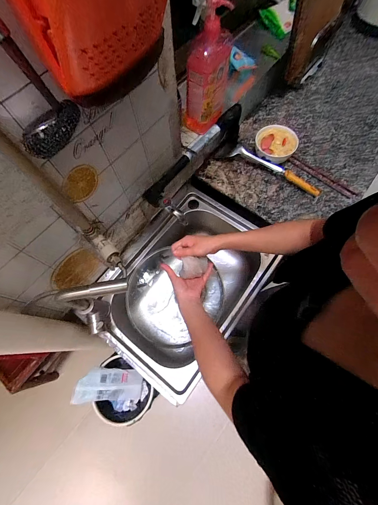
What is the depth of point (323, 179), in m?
0.77
